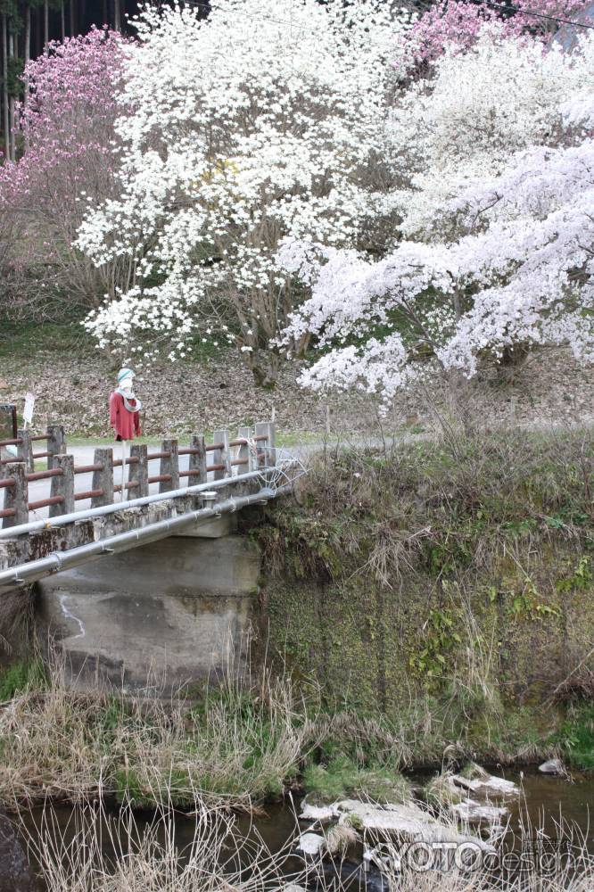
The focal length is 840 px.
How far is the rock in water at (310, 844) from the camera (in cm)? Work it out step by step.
Opposite edges: (298, 840), (322, 847)
Physical size ~ 26.1 cm
Size in pixels = sqrt((322 - 298)**2 + (847 - 840)**2) = 25 px
Distance from the camera = focal length * physical size / size in pixels = 840 * 26.1 / 25 = 877.0 cm
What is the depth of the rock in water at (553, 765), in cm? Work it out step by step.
Opposite edges: (538, 767), (565, 768)
Physical size ~ 33.4 cm
Size in pixels = sqrt((565 - 538)**2 + (768 - 767)**2) = 27 px
Distance from the camera = focal length * physical size / size in pixels = 840 * 33.4 / 27 = 1039.1 cm
